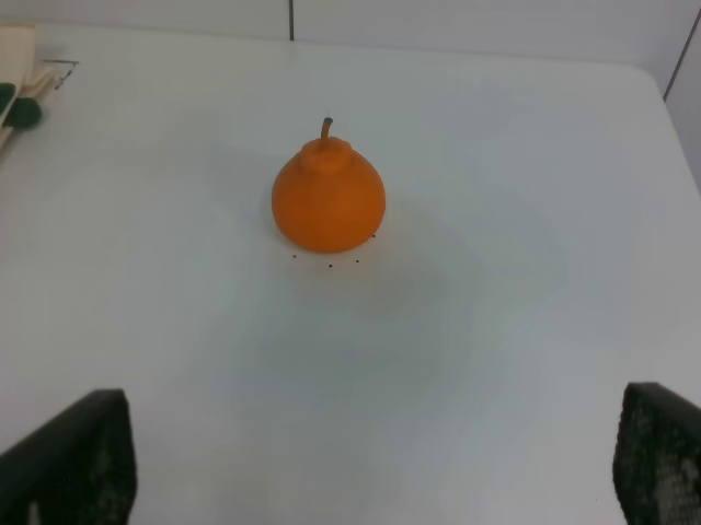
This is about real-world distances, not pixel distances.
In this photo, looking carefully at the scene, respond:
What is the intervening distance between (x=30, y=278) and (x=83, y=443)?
428 mm

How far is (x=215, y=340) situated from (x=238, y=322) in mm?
21

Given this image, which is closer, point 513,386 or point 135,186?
point 513,386

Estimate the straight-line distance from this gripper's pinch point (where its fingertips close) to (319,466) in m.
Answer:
0.287

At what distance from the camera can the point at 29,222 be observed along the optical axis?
20.41 inches

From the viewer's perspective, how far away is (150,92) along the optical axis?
635 mm

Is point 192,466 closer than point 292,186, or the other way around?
point 192,466

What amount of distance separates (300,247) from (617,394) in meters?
0.242

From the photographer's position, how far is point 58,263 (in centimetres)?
49.2

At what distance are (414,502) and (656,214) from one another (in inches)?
12.43

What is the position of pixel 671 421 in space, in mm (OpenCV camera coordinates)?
(48, 24, 101)

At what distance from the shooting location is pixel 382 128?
0.608m

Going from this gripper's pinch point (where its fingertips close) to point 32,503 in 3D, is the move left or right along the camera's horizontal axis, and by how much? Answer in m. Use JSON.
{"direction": "left", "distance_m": 0.043}

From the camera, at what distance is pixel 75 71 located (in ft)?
2.144

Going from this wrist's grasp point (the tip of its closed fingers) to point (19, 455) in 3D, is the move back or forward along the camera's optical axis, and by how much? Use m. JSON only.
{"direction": "back", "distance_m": 0.027}

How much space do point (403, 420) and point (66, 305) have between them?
0.806 ft

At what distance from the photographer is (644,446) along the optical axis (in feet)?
0.361

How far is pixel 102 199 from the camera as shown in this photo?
538 millimetres

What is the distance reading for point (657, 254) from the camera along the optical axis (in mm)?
512

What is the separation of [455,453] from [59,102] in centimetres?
47.6

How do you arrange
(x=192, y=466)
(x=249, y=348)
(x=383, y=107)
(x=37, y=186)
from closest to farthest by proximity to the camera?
1. (x=192, y=466)
2. (x=249, y=348)
3. (x=37, y=186)
4. (x=383, y=107)

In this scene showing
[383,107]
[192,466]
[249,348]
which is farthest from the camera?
[383,107]

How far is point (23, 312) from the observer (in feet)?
1.517

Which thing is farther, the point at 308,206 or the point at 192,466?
the point at 308,206

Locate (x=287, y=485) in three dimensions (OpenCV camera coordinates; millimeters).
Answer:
(-37, 127, 384)

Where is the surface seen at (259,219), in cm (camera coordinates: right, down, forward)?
(-7.4, -3.5, 52.7)

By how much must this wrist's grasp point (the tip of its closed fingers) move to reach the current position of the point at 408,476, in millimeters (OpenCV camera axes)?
(30, 94, 269)
